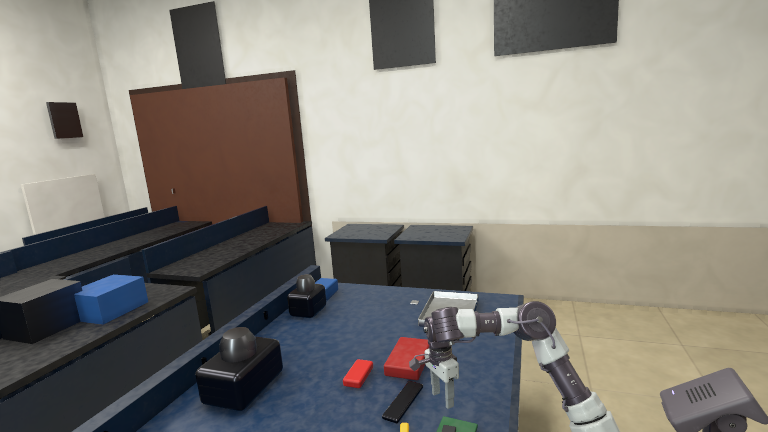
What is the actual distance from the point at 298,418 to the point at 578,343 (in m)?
2.895

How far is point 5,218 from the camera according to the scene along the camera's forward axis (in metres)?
4.911

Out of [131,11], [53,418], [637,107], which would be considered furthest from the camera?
[131,11]

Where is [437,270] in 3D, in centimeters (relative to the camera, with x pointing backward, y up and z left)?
(-429.5, -55.6, -54.6)

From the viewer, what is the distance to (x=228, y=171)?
5.543 metres

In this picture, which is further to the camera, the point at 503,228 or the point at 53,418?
the point at 503,228

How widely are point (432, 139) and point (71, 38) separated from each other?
5012 mm

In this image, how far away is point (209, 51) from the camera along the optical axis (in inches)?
208.77

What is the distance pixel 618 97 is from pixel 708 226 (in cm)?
150.3

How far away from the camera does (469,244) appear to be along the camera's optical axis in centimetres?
464.5

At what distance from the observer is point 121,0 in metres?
5.603

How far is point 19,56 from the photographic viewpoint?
503.1 centimetres

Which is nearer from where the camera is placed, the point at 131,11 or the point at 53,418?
the point at 53,418

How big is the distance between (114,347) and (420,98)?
3.577 meters

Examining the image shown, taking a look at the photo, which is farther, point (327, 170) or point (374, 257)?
point (327, 170)

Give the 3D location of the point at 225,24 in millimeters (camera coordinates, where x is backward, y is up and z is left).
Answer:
(-5189, 2359, 1953)

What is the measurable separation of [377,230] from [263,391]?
9.616 feet

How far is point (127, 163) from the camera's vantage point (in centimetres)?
622.9

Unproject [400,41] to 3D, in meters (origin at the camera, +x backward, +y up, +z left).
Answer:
(-4.518, 1.872, -0.177)

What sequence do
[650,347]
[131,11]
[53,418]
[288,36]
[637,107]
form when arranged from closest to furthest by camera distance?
[53,418] → [650,347] → [637,107] → [288,36] → [131,11]

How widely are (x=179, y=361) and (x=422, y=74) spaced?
12.026 feet

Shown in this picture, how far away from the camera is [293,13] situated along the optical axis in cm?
487.5

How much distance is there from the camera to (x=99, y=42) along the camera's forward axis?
588.3cm
